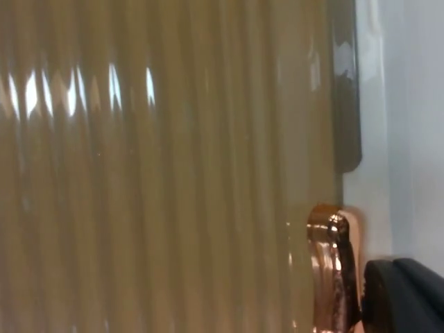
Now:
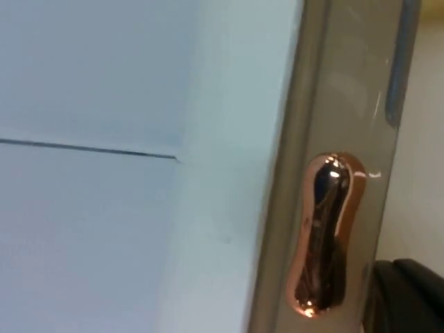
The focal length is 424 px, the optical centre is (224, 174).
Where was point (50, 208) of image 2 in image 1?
out of view
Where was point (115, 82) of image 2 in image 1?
out of view
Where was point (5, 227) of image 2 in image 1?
out of view
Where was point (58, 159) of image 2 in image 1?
out of view
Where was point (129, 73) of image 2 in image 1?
out of view
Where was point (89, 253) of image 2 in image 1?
out of view
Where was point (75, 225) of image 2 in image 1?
out of view
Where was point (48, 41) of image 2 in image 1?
out of view
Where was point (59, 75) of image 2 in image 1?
out of view
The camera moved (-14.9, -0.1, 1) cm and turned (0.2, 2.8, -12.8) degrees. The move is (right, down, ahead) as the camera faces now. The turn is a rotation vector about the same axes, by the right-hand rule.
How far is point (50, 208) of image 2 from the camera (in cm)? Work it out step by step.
Same point in image 1: out of view, so can't triangulate
Depth by eye ≈ 37.3 cm
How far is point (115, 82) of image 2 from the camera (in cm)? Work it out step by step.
Same point in image 1: out of view, so can't triangulate
Depth by eye ≈ 39.8 cm
